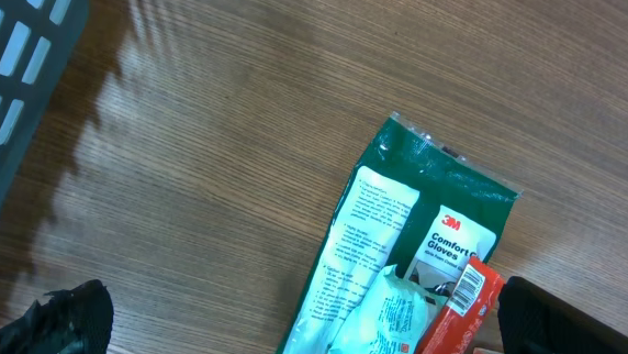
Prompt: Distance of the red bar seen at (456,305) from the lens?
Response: That's 24.1 cm.

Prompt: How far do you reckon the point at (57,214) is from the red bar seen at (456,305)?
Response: About 28.0 cm, straight-line.

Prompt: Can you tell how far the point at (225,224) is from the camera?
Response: I'd say 26.4 cm.

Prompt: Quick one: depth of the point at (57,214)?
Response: The camera is 24.4 cm from the point at (57,214).

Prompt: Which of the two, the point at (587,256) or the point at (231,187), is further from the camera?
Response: The point at (587,256) is further away.

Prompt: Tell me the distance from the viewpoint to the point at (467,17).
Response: 29.5 cm from the camera.

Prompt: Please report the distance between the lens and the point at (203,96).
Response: The depth is 26.0 cm.

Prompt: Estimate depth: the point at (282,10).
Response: Estimated at 26.9 cm.

